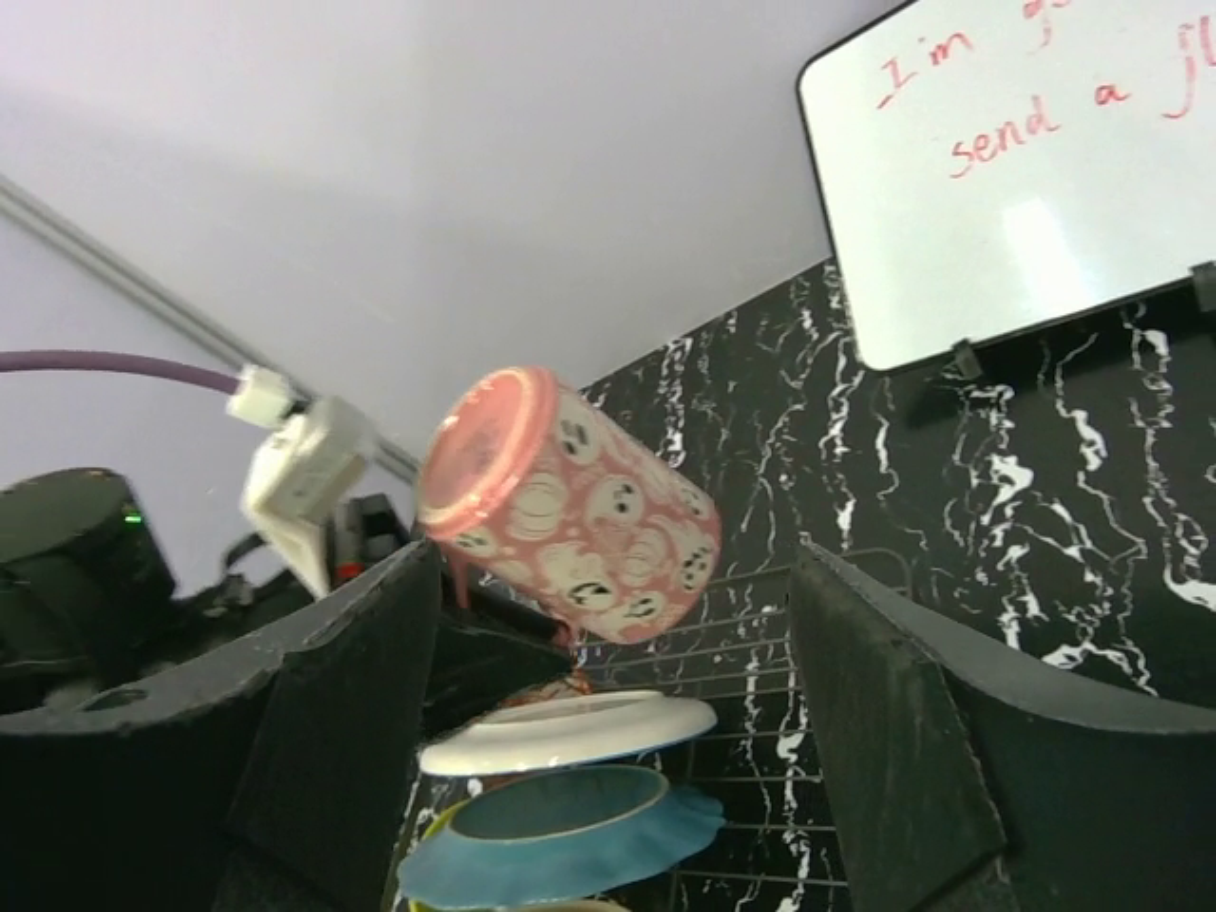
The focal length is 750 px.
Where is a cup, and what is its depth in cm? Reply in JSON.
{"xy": [538, 494], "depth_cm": 29.3}
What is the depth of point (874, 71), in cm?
61.9
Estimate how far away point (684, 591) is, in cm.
34.0
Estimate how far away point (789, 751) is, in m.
0.517
